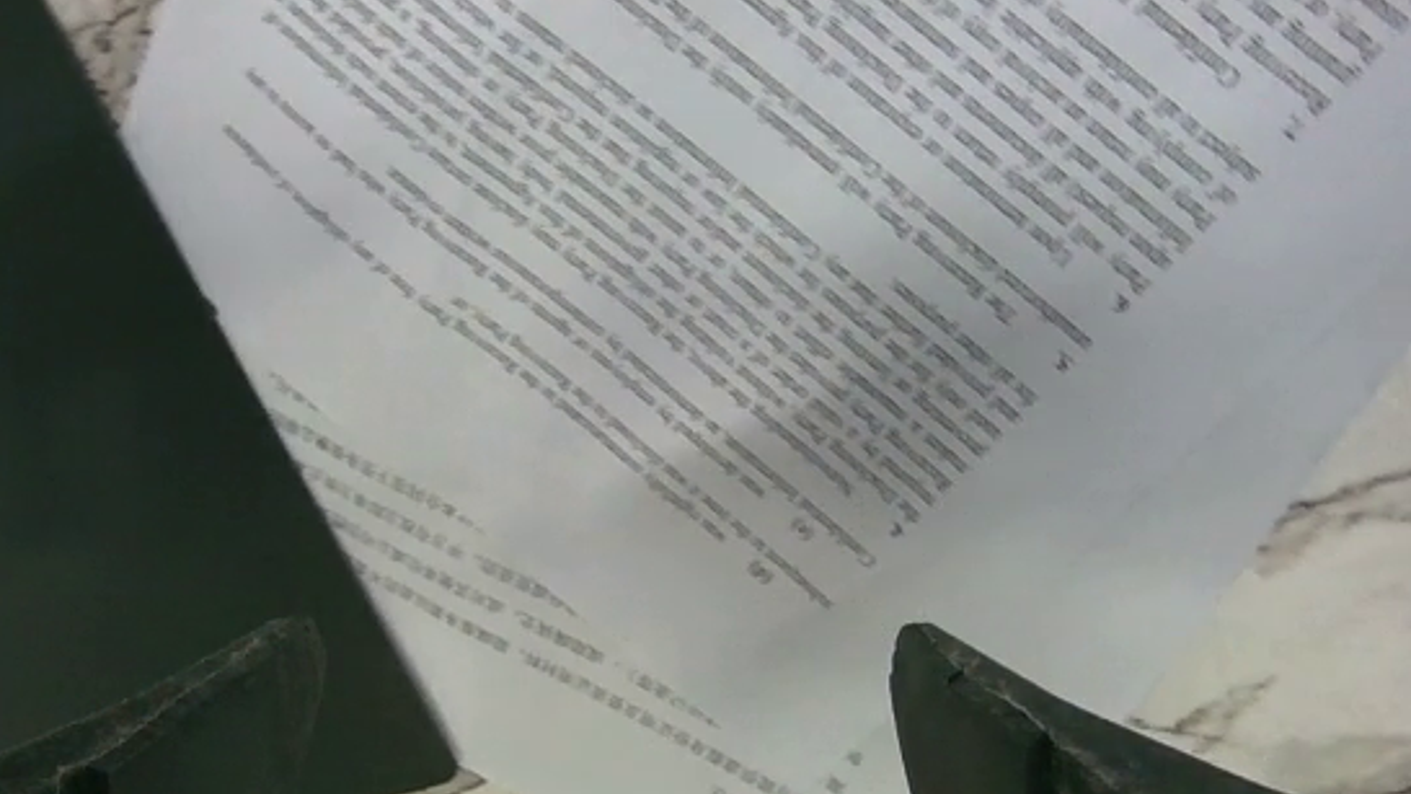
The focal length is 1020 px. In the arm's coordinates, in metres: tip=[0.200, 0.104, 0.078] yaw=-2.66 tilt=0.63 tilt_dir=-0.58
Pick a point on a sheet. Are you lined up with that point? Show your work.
Sheet: pixel (815, 254)
Spot straight below the gripper: (721, 515)
Error right in the picture: about 0.018 m
Error up in the picture: about 0.052 m
Picture right, in the arm's axes = (cos(yaw), sin(yaw)) = (cos(-2.66), sin(-2.66)) = (-0.886, -0.463)
Picture up, in the arm's axes = (-sin(yaw), cos(yaw)) = (0.463, -0.886)
Move = error right * picture right + error up * picture up = 0.018 * (-0.886, -0.463) + 0.052 * (0.463, -0.886) = (0.008, -0.054) m
Goal = tip + move = (0.200, 0.104) + (0.008, -0.054) = (0.208, 0.050) m
Distance to move = sqrt(0.008^2 + (-0.054)^2) = 0.055 m
Lined up (within 0.02 m)? 0.055 >= 0.02, so no
